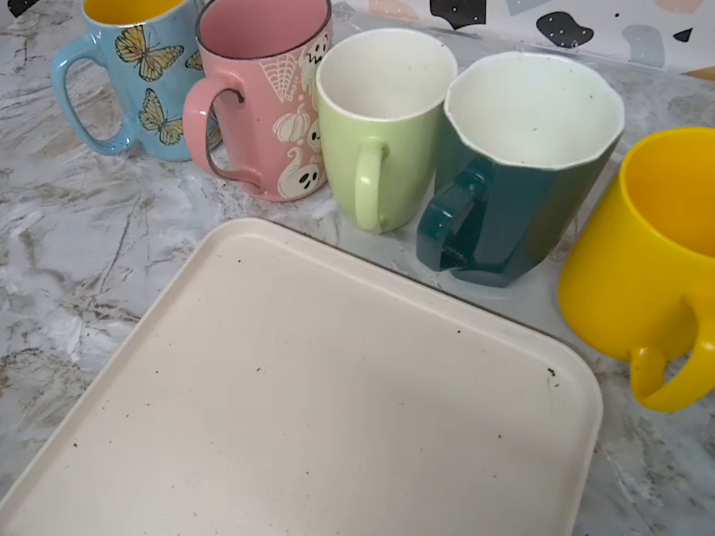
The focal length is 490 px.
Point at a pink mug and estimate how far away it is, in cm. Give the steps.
Position in the image: (263, 103)
Endpoints: (193, 86), (313, 90)
Size in the image = √((313 − 193)² + (90 − 86)²) = 120 px
Physical size ≈ 7.5 cm
Depth = focal length × physical size / size in the image = 490 × 7.5 / 120 = 30.6 cm
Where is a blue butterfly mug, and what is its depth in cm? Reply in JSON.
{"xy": [144, 57], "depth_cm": 34.0}
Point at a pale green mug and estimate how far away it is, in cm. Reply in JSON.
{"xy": [380, 126], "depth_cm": 26.7}
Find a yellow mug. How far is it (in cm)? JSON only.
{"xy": [682, 254], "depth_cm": 20.9}
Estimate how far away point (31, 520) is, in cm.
27.8
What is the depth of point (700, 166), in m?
0.249
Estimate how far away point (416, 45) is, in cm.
30.2
